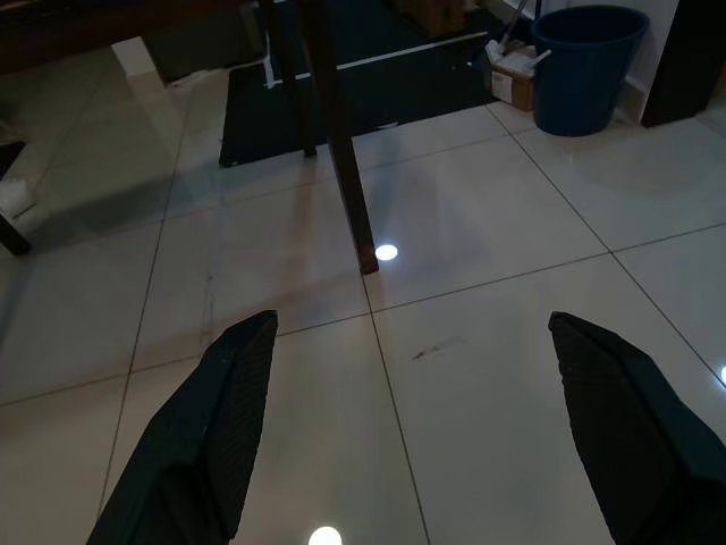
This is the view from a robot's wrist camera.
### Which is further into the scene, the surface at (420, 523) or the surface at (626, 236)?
The surface at (626, 236)

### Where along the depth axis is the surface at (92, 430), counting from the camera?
About 949 mm

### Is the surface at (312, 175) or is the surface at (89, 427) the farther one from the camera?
The surface at (312, 175)

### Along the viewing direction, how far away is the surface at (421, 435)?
About 823 mm

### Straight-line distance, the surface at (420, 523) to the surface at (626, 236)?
About 749 mm

